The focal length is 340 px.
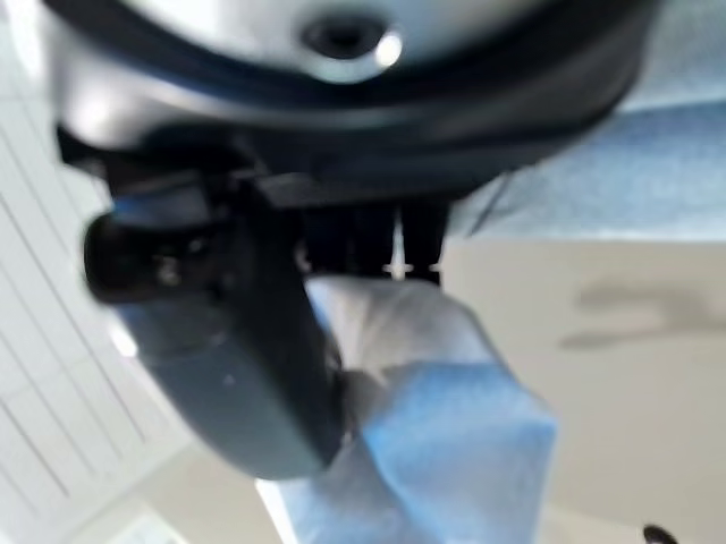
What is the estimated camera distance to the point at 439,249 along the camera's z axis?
11.9 centimetres

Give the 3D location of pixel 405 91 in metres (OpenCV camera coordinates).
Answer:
(0.006, -0.028, 0.049)

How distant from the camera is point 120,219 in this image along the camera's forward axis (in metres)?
0.053

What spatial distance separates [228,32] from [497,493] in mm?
111

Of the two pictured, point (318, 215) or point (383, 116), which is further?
point (318, 215)

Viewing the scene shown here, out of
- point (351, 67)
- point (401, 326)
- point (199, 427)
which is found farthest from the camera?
point (401, 326)

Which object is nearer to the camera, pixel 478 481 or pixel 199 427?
pixel 199 427

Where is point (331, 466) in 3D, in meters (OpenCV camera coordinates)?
(-0.008, 0.045, 0.085)

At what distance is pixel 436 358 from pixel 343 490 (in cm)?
4.3

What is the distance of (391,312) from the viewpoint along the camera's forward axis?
0.092 m

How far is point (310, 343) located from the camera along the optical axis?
2.78 inches

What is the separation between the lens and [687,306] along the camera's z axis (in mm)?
449

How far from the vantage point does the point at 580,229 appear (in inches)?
3.31

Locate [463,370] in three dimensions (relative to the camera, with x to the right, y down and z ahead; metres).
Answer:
(0.026, 0.022, 0.087)

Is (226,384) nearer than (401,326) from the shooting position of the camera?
Yes

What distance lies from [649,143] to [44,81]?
0.106m

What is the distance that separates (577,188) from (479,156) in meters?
0.035

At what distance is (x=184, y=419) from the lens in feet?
0.219

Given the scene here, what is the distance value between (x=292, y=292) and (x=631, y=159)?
7.6cm

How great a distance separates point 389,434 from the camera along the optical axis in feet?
0.277

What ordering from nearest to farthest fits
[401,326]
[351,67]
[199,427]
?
[351,67], [199,427], [401,326]

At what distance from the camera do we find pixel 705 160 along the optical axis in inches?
2.69

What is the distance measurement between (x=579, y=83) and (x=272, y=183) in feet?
0.165
